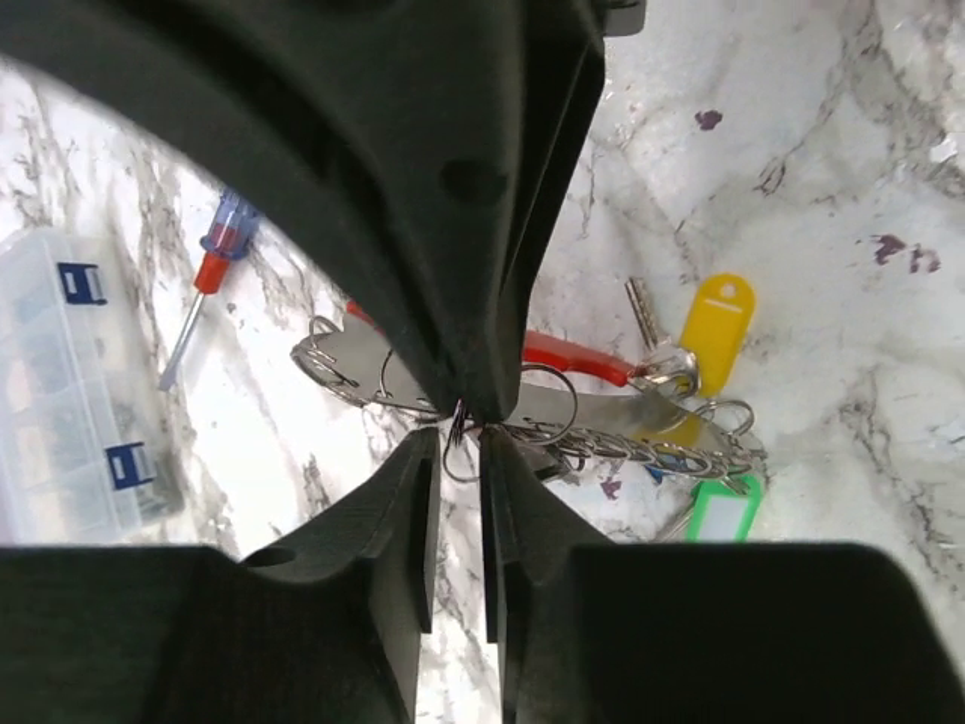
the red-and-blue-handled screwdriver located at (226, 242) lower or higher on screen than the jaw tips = higher
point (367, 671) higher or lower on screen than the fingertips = lower
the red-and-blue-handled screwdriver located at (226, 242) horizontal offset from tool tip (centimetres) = left: 13.9
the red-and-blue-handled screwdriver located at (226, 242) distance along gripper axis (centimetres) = 18.4
